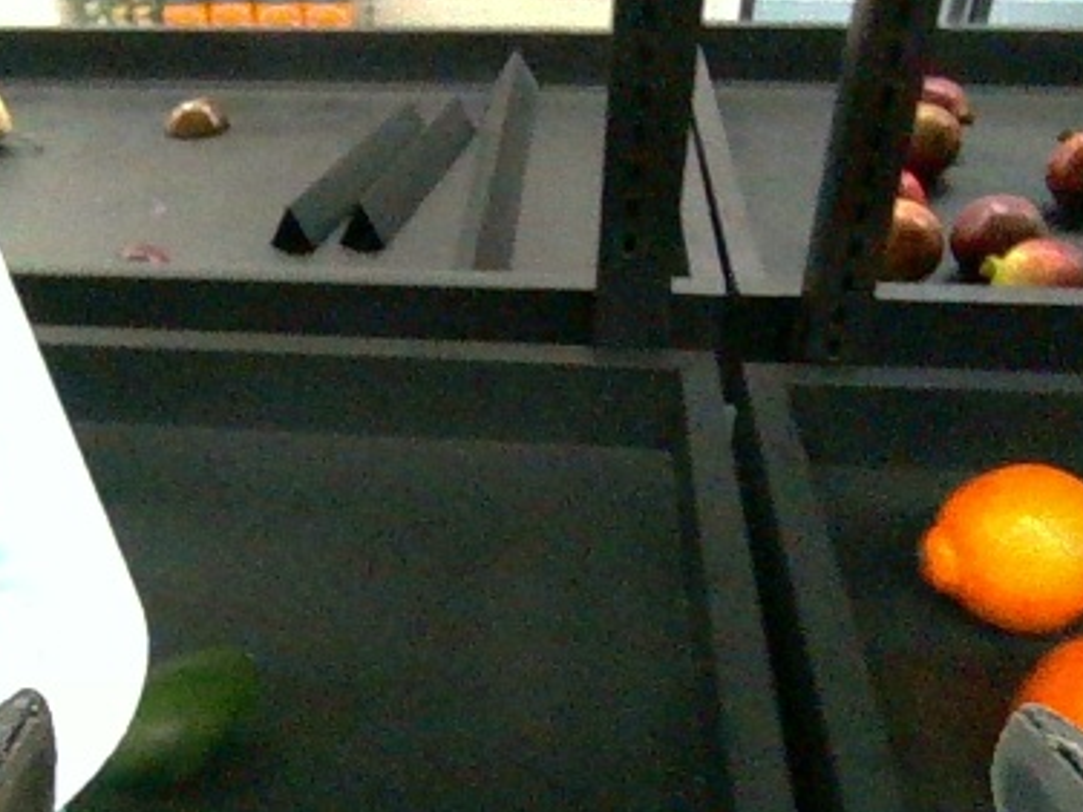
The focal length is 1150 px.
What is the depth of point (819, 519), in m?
0.647
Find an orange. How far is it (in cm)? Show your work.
Location: (1021, 539)
Edge pixels: (979, 614), (1072, 475)
Apparent size = sqrt((1072 - 979)^2 + (614 - 475)^2) = 167 px
Actual size ≈ 9.8 cm
Distance from the camera = focal length * actual size / apparent size = 1150 * 9.8 / 167 = 67.5 cm
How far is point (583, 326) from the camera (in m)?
0.833
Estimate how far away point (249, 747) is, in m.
0.510
